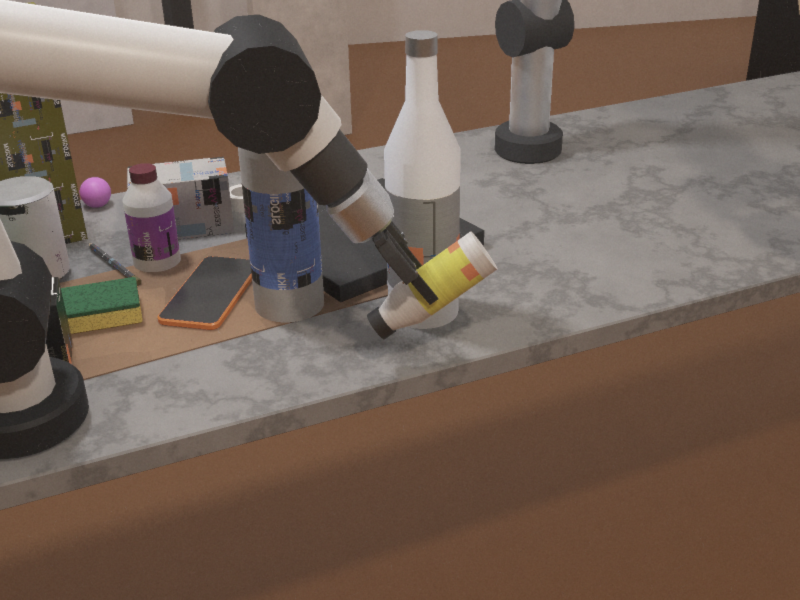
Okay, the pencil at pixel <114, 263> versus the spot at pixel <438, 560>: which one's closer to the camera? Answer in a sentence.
Pretty sure it's the pencil at pixel <114, 263>.
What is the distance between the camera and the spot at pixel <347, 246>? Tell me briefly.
Looks like 3.8 ft.
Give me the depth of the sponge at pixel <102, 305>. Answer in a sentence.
That's 3.5 ft.
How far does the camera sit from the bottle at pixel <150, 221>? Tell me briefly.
Looks like 3.7 ft.
